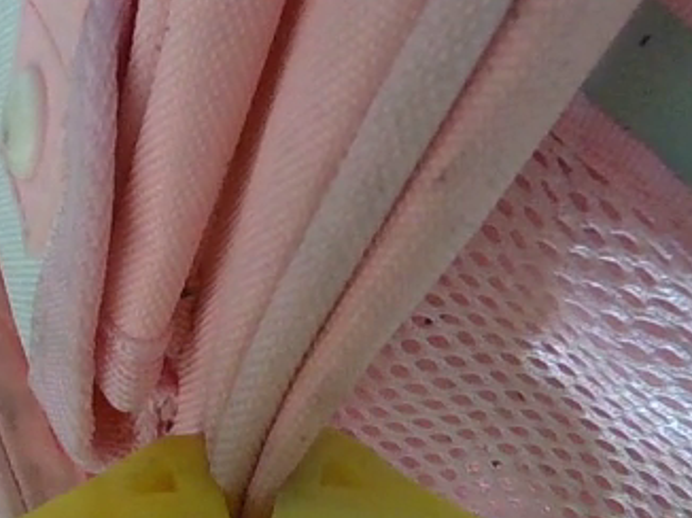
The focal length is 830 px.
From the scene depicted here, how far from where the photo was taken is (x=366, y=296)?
0.07 meters

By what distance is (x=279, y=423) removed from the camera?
8.0cm

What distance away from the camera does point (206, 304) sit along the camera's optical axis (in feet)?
0.28

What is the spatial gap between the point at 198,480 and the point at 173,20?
1.72 inches

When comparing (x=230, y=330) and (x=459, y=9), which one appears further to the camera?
(x=230, y=330)

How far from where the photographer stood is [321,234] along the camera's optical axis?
7.0cm

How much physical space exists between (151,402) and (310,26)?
0.05 m

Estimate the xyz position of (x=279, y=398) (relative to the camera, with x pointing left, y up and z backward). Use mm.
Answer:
(6, -13, -79)

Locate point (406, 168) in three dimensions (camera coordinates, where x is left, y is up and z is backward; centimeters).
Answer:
(-0.5, 0.7, -6.6)

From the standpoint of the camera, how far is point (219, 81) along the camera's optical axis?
0.240ft

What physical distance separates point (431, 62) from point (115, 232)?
0.137 ft

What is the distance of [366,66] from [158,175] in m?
0.03

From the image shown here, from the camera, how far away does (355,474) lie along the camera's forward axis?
3.34 inches

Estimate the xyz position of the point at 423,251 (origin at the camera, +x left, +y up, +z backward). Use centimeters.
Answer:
(-0.6, 0.1, -6.9)

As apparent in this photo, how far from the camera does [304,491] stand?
0.08 m

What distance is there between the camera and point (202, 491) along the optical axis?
80 millimetres

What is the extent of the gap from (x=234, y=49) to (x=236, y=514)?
4.3cm

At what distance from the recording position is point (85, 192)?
0.09 m

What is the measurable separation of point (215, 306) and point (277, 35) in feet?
0.09
